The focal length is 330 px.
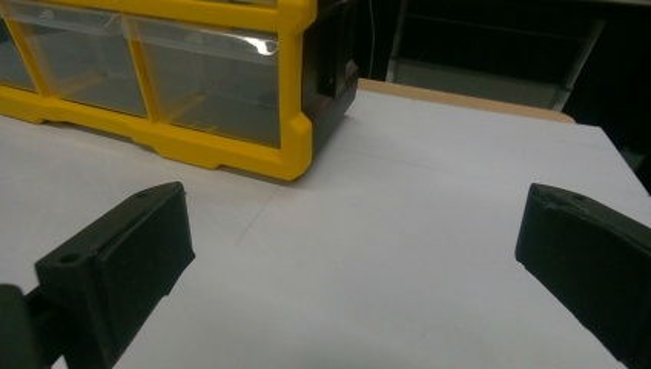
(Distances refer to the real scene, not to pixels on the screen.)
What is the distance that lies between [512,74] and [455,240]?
165.0 centimetres

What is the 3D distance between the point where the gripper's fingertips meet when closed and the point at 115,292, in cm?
7.3

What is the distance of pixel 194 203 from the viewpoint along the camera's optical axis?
0.762 ft

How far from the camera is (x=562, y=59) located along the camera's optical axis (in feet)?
4.750

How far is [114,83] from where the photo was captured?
26.4cm

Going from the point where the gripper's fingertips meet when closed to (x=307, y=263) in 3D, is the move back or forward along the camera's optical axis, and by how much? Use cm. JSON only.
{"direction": "forward", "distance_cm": 8.4}

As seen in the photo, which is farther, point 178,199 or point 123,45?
point 123,45

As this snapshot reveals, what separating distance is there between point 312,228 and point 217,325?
83 millimetres

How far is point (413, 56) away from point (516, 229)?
1.628m

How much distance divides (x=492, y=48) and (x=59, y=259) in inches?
71.35

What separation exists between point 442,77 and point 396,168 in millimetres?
1581

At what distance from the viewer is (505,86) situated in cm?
158.5

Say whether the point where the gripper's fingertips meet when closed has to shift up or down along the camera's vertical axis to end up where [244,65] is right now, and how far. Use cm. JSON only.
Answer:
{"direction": "up", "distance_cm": 8.7}

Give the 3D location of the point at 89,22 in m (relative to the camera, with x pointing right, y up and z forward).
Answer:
(-0.158, 0.110, 0.223)

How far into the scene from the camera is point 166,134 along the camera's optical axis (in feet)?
0.850

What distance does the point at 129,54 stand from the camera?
0.241m

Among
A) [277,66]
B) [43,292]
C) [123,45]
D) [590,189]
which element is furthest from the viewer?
[590,189]

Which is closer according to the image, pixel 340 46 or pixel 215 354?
pixel 215 354

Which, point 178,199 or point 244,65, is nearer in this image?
point 178,199

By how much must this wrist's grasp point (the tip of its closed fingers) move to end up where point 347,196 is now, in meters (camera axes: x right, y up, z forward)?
(0.009, 0.000, 0.137)

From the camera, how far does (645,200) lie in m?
0.264

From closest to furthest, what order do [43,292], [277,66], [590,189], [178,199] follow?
[43,292] < [178,199] < [277,66] < [590,189]

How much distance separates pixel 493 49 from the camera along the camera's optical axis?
1.533m

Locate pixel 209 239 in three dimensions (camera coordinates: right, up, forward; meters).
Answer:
(-0.071, -0.033, 0.207)

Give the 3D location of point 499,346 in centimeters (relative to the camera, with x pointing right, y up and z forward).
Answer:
(8.6, -7.9, 16.2)

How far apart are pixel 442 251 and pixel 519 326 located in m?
0.056

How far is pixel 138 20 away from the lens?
0.211 meters
